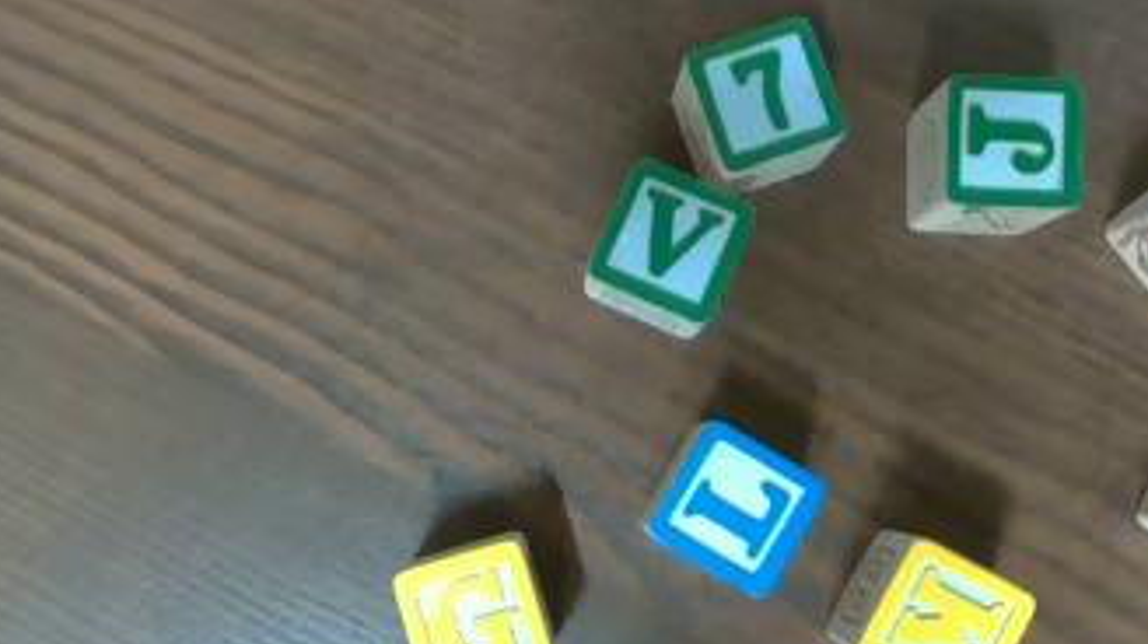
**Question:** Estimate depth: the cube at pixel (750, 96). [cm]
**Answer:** 25.8

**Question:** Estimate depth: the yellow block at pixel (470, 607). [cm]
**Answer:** 25.5

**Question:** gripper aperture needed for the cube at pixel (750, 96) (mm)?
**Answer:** 35

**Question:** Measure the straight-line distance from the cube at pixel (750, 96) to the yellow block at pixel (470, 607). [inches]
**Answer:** 5.2

